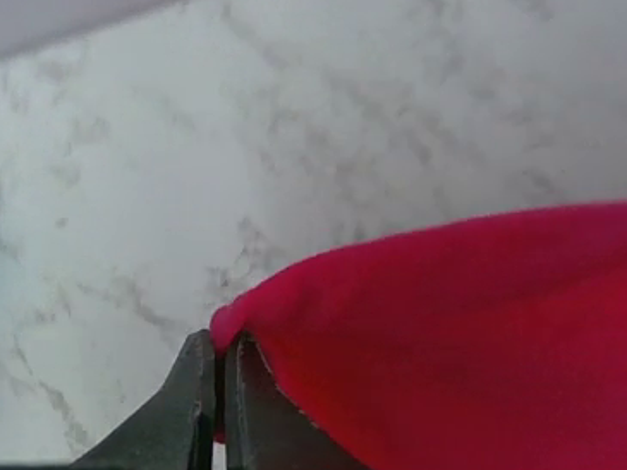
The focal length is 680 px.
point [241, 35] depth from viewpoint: 602 mm.
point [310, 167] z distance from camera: 560 mm.
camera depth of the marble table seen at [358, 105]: 581 mm.
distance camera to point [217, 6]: 612 mm.
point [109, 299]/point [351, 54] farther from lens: Point [351, 54].
